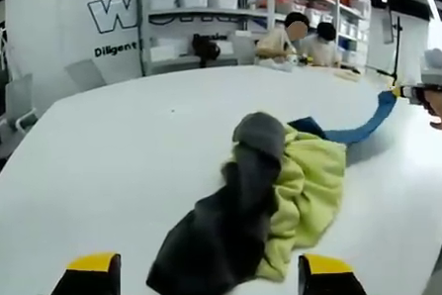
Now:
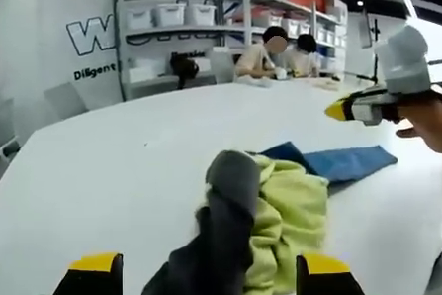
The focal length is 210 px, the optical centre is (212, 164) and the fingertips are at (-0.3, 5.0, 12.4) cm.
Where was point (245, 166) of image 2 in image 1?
[272, 125]
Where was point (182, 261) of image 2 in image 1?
[208, 209]
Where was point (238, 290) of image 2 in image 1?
[263, 234]
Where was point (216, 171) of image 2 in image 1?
[243, 129]
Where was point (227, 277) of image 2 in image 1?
[253, 222]
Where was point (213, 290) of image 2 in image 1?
[239, 233]
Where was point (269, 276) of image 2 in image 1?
[292, 225]
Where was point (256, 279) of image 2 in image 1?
[280, 227]
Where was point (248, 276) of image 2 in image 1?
[273, 223]
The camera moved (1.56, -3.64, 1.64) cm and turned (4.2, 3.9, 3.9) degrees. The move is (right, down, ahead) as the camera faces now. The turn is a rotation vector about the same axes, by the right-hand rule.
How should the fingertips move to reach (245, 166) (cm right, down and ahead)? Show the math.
In image 1: (272, 125)
Lens distortion: too large to triangulate
Estimated depth ~ 23.7 cm
Right of the camera = (x - centre x) * depth / focal length = (245 - 212) * 23.7 / 210 = 3.7 cm
Down from the camera = (y - centre y) * depth / focal length = (166 - 164) * 23.7 / 210 = 0.2 cm
From the fingertips = (right, down, depth) - fingertips = (3.7, 0.2, 23.7) - (-0.3, 5.0, 12.4) = (4.0, -4.8, 11.3) cm
Between the fingers? no
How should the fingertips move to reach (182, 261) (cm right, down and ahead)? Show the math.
In image 1: (208, 209)
Lens distortion: too large to triangulate
Estimated depth ~ 19.2 cm
Right of the camera ~ -3.0 cm
Down from the camera ~ 9.7 cm
From the fingertips = (right, down, depth) - fingertips = (-3.0, 9.7, 19.2) - (-0.3, 5.0, 12.4) = (-2.7, 4.7, 6.8) cm
Between the fingers? no
